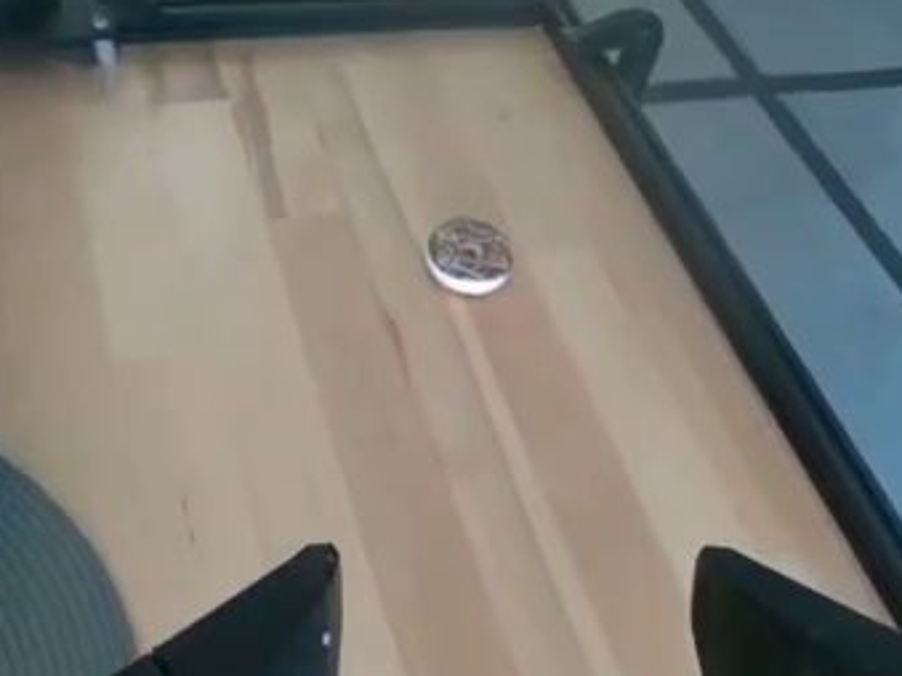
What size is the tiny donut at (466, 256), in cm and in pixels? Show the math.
Actual size: about 5.2 cm
Opposite edges: (426, 242), (512, 271)
Size in pixels = sqrt((512 - 426)^2 + (271 - 242)^2) = 91 px
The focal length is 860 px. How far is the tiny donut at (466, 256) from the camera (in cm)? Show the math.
Depth = focal length * actual size / size in pixels = 860 * 5.2 / 91 = 49.1 cm
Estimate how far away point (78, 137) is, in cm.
50.2
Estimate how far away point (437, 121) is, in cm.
56.5
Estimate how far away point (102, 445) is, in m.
0.400
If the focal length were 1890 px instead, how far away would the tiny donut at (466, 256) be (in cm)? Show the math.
Depth = focal length * actual size / size in pixels = 1890 * 5.2 / 91 = 108.0 cm
